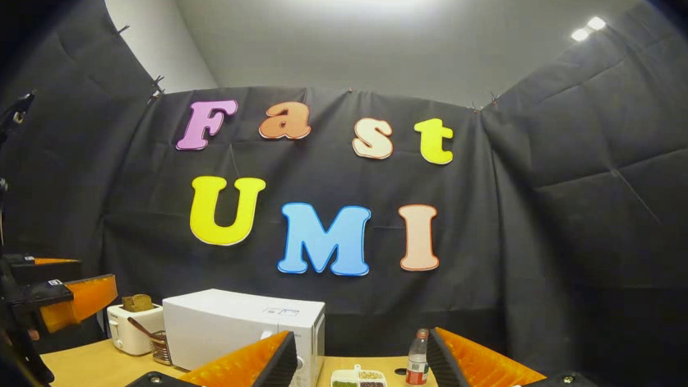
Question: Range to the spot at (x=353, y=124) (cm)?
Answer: around 120.0cm

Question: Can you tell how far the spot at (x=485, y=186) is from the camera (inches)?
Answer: around 40.8in

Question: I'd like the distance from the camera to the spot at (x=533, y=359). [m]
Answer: around 0.547m

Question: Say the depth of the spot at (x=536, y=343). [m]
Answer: around 0.572m

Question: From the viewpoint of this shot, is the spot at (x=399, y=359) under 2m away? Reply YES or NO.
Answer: YES

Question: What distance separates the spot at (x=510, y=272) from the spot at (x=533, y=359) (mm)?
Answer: around 391mm

